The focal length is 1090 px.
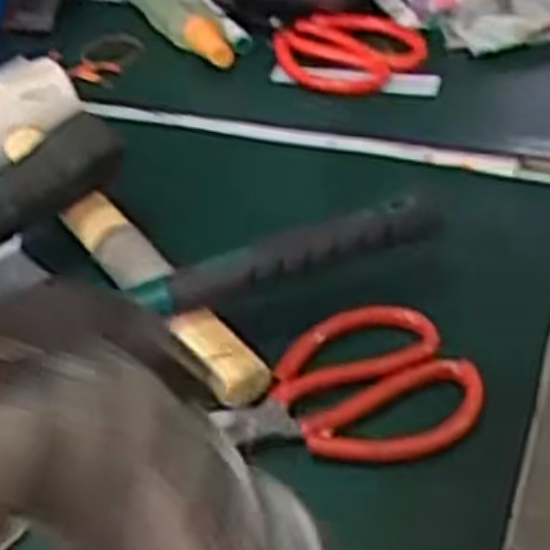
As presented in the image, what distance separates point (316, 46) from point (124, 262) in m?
0.253

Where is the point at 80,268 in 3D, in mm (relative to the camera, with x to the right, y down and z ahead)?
(-104, -3, 578)

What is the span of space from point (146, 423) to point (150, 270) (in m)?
0.395

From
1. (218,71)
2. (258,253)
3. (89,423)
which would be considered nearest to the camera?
(89,423)

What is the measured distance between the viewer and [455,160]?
0.645 metres

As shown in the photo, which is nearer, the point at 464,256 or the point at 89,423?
the point at 89,423

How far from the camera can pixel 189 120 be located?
688 mm

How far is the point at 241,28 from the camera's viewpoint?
736 millimetres

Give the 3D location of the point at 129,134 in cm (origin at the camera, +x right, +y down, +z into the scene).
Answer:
(-9.3, -9.0, 69.1)

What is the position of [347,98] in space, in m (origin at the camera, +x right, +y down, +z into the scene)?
(0.046, -0.113, 0.696)

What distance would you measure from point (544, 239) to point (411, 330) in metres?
0.100

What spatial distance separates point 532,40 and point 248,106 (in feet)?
0.661

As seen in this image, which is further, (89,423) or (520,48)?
(520,48)

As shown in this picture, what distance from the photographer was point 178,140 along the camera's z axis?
2.234 ft

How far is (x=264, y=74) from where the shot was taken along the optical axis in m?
0.718

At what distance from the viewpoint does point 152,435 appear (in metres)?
0.157

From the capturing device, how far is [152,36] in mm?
740

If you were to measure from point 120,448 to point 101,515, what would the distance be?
10mm

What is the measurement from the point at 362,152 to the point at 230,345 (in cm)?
18.7

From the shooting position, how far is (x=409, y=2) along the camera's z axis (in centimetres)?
76.6

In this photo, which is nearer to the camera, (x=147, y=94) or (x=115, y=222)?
(x=115, y=222)

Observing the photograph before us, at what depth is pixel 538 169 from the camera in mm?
627

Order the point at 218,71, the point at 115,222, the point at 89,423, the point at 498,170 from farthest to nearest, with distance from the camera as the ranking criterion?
the point at 218,71, the point at 498,170, the point at 115,222, the point at 89,423
